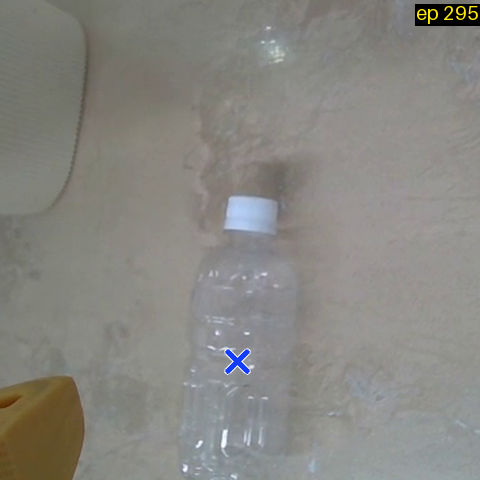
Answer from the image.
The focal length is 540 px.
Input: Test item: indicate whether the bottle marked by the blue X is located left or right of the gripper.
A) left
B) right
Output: A
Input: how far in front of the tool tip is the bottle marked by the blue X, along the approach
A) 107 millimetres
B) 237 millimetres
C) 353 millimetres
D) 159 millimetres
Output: D
